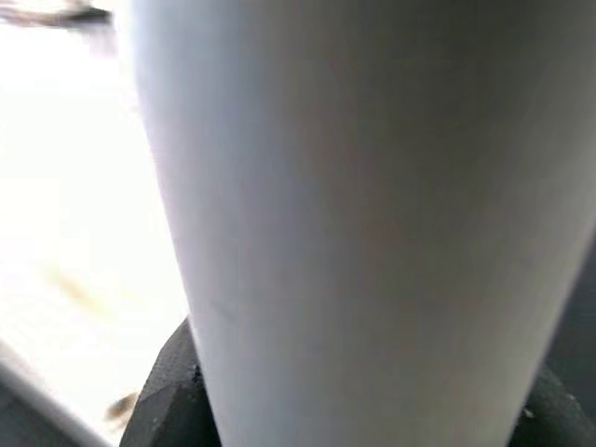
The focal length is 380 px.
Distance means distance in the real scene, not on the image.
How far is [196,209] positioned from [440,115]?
0.034m

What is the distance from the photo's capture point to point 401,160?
0.046 metres

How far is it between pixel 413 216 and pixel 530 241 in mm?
17

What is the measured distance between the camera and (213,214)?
0.172 feet

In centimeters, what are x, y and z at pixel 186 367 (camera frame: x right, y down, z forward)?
(-1.9, 2.6, 6.5)

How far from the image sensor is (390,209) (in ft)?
0.156

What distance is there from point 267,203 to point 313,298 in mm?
15

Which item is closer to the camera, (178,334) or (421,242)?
(421,242)

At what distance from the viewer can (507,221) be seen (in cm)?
4.8

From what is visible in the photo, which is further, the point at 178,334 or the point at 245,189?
the point at 178,334

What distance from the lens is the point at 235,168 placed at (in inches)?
1.91

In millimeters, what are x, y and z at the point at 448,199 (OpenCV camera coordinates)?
(19, -2, 47)

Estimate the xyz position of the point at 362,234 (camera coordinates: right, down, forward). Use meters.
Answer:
(0.008, 0.002, 0.049)

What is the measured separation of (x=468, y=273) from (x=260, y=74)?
0.037m

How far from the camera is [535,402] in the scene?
64 mm

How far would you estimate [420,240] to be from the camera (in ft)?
0.159

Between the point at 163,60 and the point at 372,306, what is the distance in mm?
42

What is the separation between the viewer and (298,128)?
0.046 meters

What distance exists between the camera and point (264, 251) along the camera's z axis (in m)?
0.052
